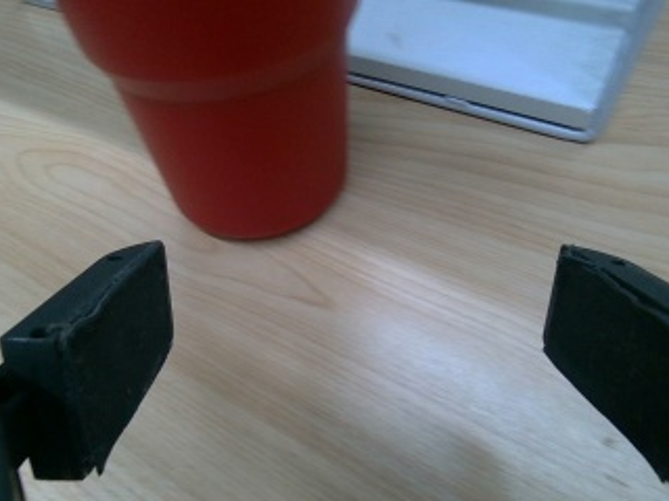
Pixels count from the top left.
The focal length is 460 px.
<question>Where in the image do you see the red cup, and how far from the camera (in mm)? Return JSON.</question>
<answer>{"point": [226, 115], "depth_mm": 125}</answer>
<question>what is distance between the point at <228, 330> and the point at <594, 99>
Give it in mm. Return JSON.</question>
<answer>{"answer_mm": 168}</answer>
